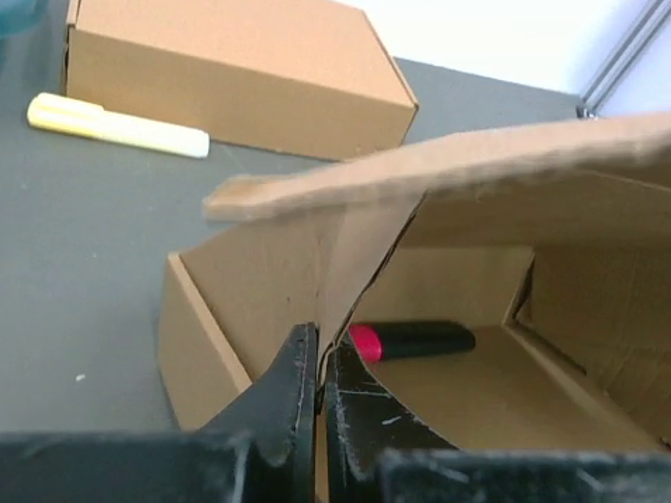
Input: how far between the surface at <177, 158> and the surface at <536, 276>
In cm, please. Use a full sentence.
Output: The segment joining the surface at <177, 158> and the surface at <536, 276> has a length of 25.8 cm.
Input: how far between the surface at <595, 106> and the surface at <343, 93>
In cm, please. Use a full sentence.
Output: The segment joining the surface at <595, 106> and the surface at <343, 93> has a length of 62.5 cm.
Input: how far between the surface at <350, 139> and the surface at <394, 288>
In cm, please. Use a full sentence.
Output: The segment joining the surface at <350, 139> and the surface at <394, 288> has a length of 18.2 cm.
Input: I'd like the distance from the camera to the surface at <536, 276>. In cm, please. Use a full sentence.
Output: Measured from the camera, the surface at <536, 276> is 35.8 cm away.
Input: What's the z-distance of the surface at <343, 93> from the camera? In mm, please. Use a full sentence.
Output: Measured from the camera, the surface at <343, 93> is 420 mm away.
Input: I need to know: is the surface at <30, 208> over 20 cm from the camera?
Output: yes
